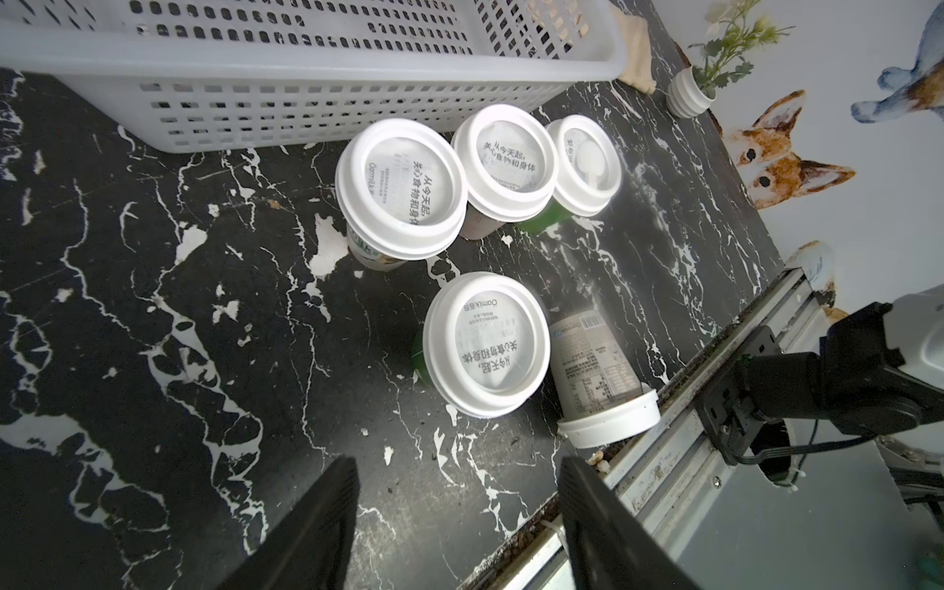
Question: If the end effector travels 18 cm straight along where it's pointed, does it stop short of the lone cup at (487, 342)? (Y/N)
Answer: N.

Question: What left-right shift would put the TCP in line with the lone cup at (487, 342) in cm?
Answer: Should be 1.4 cm to the right.

